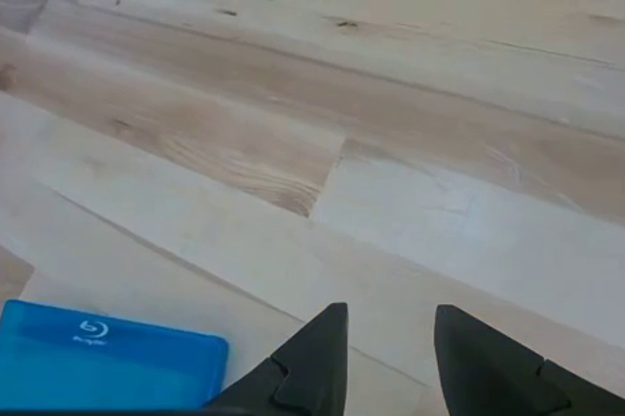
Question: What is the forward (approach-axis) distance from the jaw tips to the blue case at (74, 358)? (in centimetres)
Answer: 8.5

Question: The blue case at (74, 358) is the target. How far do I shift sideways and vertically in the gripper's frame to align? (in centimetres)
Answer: left by 14.7, down by 7.3

